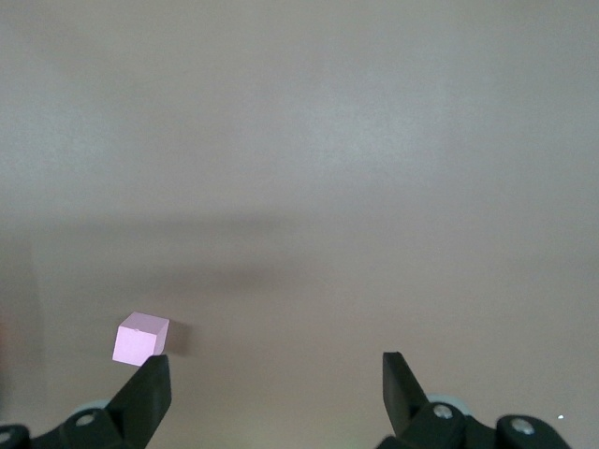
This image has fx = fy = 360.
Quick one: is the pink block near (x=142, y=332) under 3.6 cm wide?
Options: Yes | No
No
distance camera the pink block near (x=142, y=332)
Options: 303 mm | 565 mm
565 mm
